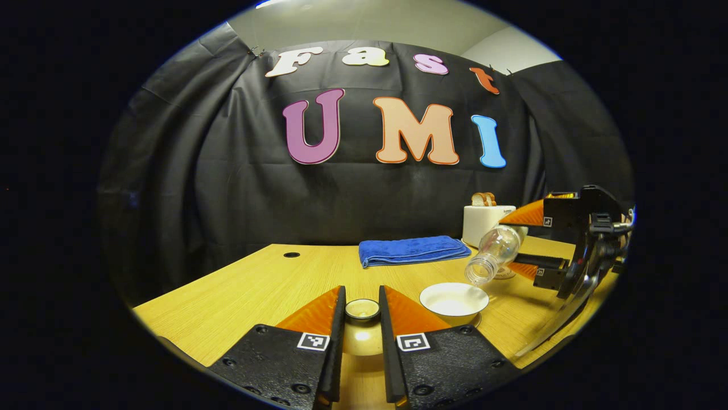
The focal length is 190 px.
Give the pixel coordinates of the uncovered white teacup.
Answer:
[453, 300]

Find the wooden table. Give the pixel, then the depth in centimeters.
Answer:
(256, 285), 29.1 centimeters

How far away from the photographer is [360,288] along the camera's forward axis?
318 millimetres

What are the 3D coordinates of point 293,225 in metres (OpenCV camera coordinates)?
(-0.261, 0.072, 0.649)

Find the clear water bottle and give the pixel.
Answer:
[495, 250]

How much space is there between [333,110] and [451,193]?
546 mm

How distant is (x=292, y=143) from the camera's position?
0.612 meters

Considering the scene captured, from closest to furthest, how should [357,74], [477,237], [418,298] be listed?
[418,298] → [477,237] → [357,74]

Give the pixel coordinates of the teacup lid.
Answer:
(362, 336)

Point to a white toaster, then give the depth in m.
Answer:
(486, 222), 0.463 m

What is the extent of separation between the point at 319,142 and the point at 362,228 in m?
0.381

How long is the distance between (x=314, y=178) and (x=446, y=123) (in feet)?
1.946

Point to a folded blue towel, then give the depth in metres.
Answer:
(412, 250), 0.510 metres

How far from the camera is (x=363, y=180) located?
0.637 m

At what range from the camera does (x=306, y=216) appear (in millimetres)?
649

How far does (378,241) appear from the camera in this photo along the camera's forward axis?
621 mm

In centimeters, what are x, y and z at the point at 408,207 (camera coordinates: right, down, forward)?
(16.8, -0.3, 64.5)

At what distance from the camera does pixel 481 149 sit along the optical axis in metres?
0.629

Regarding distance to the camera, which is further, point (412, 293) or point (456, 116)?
point (456, 116)

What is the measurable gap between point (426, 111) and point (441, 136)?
13.5cm

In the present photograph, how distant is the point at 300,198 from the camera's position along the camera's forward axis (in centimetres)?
64.2

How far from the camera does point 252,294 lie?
0.816 feet

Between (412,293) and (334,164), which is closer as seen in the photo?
(412,293)
